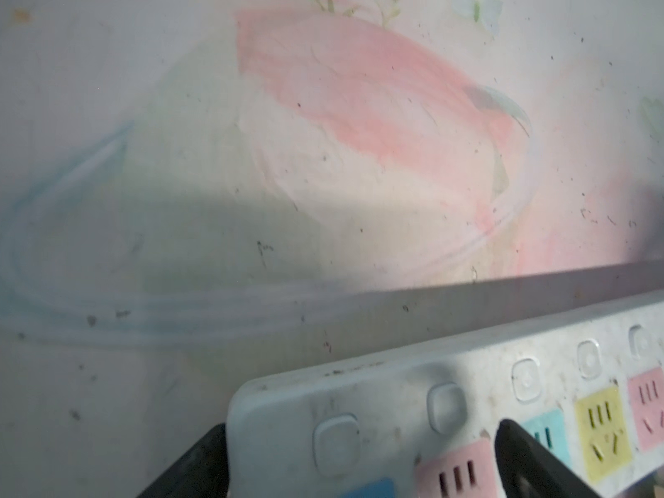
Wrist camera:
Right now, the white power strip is 13.7 centimetres from the gripper tips.
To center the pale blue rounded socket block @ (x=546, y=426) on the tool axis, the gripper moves 8.3 centimetres right and 2.5 centimetres down.
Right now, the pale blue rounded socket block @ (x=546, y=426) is 8.9 centimetres from the gripper tips.
